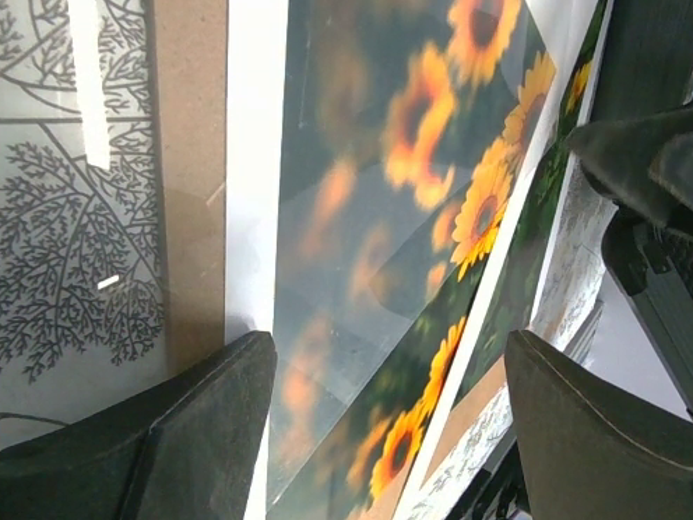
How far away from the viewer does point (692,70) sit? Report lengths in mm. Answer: 326 mm
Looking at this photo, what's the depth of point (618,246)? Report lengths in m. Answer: 0.418 m
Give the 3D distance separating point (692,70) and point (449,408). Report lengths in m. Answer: 0.235 m
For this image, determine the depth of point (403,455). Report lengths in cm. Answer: 27.7 cm
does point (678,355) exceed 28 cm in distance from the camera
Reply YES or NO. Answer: YES
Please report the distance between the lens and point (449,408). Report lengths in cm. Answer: 31.4 cm
